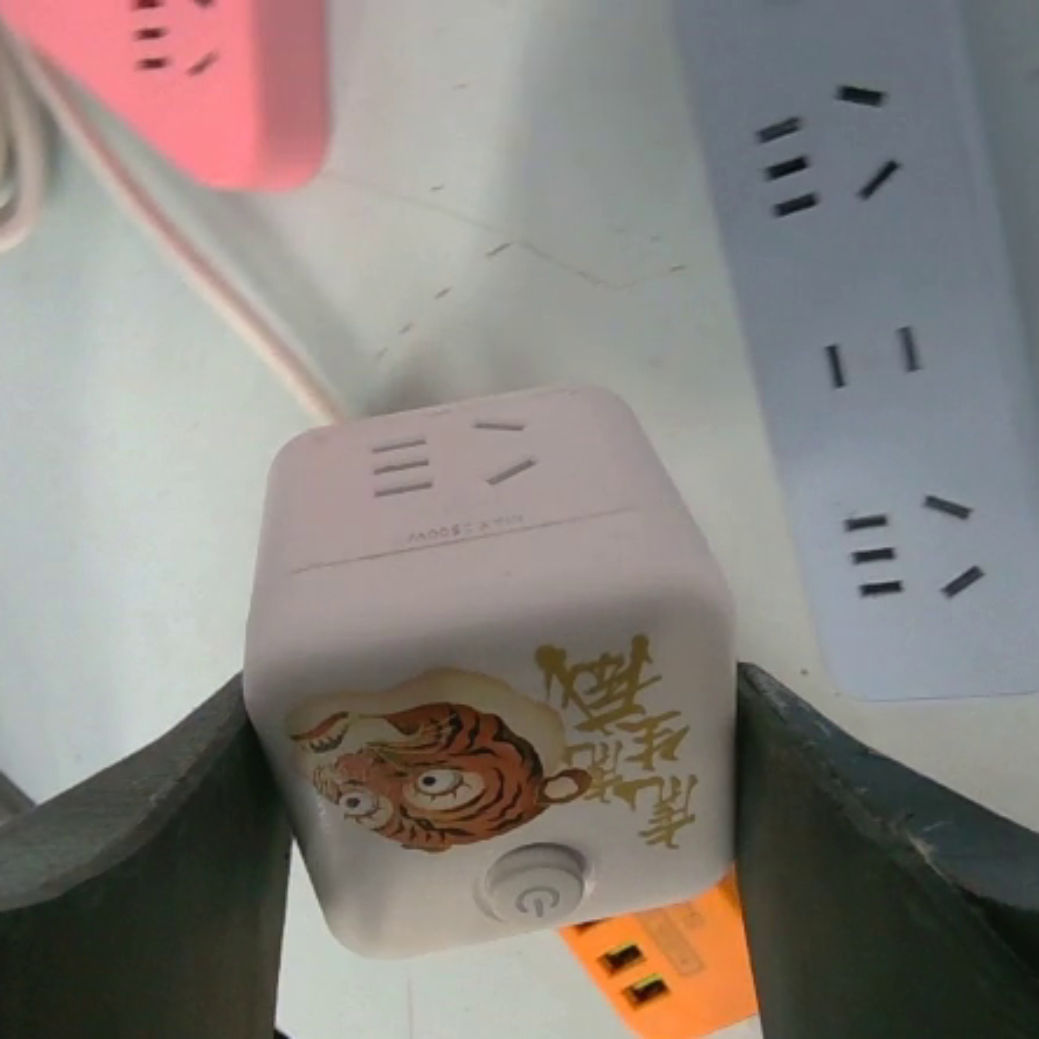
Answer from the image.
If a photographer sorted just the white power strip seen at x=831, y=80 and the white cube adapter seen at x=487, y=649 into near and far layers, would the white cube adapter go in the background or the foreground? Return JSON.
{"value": "the foreground"}
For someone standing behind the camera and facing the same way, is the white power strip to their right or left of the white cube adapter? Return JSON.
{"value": "right"}
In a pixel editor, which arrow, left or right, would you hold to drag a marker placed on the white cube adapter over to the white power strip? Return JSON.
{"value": "right"}
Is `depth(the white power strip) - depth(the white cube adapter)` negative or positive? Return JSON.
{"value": "positive"}
